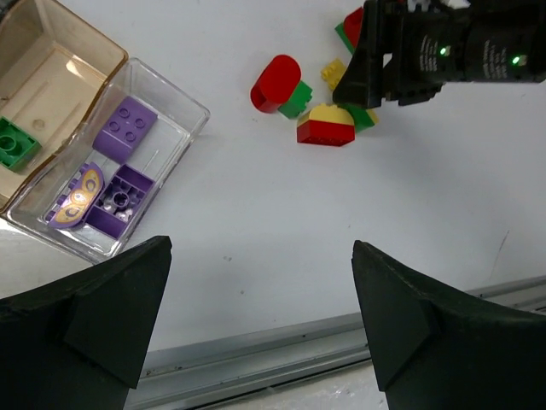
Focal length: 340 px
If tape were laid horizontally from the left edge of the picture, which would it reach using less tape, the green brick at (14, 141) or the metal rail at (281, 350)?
the green brick
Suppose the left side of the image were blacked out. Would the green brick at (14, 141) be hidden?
yes
